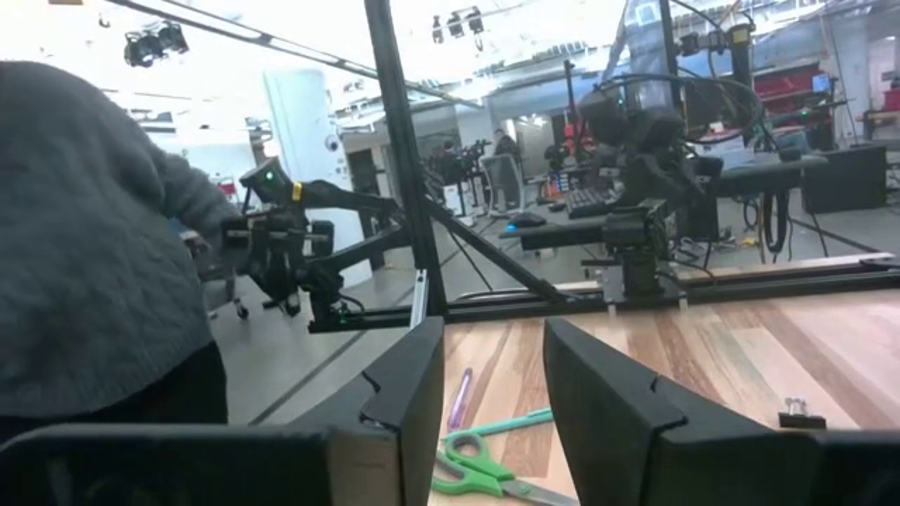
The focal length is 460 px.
How far does the arm still need to advance before the fingertips are even with the green-handled scissors, in centimetres? Return JSON. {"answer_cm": 22.0}
